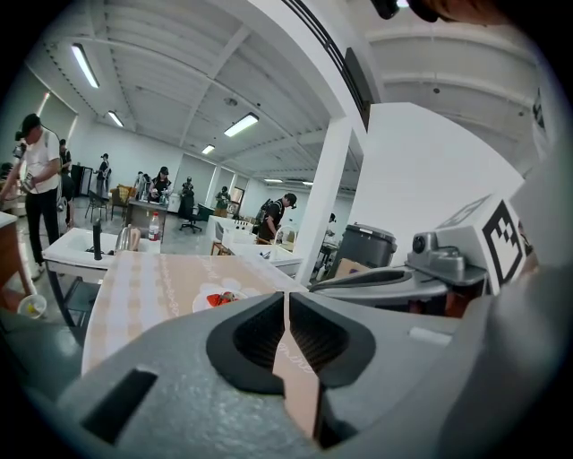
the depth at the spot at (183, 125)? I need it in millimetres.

2584 mm

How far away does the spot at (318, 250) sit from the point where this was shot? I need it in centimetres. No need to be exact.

160 cm

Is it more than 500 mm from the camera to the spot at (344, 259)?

yes

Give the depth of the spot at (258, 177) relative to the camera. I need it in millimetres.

5075 mm

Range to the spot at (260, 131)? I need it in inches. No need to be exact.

108 in

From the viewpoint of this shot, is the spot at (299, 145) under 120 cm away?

no

